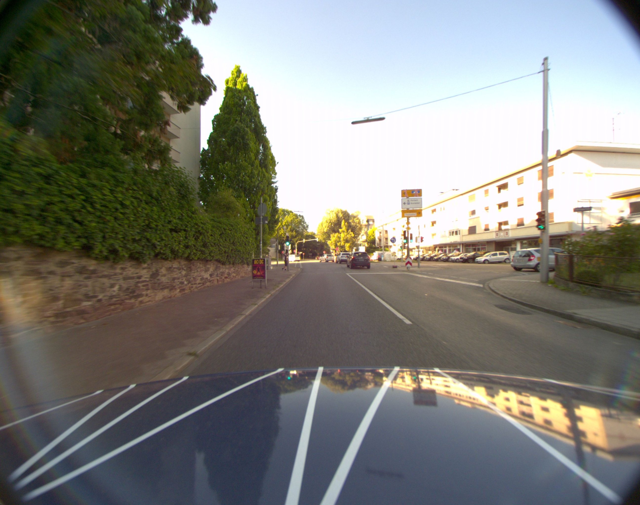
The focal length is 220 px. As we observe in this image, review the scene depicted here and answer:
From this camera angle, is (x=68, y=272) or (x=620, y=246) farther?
(x=620, y=246)

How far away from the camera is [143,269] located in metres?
6.07

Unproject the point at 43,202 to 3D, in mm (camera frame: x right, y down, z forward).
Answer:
(-4472, -851, 3617)

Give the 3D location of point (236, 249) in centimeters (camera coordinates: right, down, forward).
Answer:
(-430, -27, 1138)

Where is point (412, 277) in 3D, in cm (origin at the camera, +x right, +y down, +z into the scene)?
(583, 144, 1427)

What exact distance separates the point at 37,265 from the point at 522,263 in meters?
20.9

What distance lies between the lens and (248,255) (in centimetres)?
1330

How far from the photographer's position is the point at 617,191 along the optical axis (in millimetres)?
24745

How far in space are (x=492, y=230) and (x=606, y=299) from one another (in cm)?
3420

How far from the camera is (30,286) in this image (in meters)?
3.76

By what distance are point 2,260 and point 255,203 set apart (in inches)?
925

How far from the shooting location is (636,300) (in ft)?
20.2

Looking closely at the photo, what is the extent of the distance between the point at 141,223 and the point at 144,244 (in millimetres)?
540

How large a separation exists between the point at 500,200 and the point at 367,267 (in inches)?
1070

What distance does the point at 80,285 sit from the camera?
4542mm

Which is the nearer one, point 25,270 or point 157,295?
point 25,270

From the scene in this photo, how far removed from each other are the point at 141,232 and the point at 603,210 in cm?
4041

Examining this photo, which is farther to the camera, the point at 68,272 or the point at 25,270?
the point at 68,272

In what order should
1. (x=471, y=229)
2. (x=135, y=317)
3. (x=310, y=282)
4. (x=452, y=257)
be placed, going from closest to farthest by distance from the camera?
(x=135, y=317)
(x=310, y=282)
(x=452, y=257)
(x=471, y=229)

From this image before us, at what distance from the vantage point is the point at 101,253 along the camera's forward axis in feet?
15.3

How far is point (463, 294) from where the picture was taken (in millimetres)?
8882

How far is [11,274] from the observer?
352cm

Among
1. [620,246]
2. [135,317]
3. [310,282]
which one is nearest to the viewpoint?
[135,317]
